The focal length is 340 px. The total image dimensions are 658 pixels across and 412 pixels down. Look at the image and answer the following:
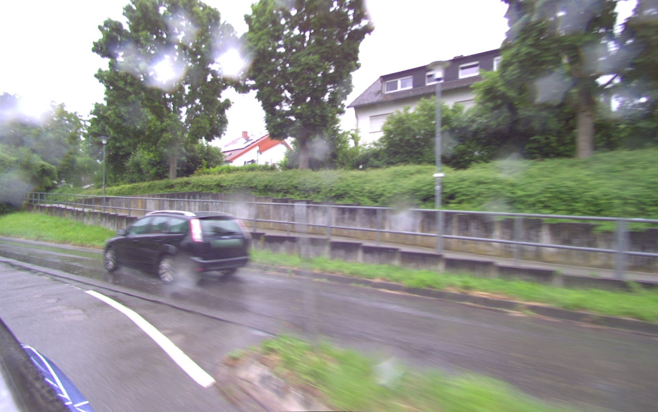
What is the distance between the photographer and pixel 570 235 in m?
7.52

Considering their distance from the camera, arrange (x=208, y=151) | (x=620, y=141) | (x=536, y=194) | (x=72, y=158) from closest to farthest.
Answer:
(x=536, y=194), (x=620, y=141), (x=208, y=151), (x=72, y=158)

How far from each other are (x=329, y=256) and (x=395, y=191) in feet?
10.2

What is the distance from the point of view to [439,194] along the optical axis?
31.8ft

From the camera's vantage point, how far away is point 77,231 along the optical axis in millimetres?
17392

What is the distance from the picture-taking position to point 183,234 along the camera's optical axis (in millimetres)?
7421

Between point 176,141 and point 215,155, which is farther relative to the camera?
point 215,155

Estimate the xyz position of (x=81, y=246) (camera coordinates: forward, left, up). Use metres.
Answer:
(14.81, 10.51, -1.74)

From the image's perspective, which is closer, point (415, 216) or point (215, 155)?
point (415, 216)

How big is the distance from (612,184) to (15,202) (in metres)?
35.8

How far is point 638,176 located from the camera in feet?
24.8

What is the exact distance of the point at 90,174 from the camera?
151 feet

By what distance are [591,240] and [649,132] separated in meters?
9.03

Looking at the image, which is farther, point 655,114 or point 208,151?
point 208,151

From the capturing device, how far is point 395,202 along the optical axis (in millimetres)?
10527

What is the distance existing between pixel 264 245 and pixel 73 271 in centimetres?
541

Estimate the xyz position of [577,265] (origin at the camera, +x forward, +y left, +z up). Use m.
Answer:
(7.43, -5.52, -1.29)

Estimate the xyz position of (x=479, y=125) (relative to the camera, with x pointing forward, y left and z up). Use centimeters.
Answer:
(1483, -675, 332)

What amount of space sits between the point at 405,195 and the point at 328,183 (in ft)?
9.49

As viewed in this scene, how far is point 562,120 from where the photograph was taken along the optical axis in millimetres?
13474

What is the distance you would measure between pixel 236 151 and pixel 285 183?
34371 millimetres

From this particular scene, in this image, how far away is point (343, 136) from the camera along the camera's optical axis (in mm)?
19606

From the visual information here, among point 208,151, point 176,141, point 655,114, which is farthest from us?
point 208,151
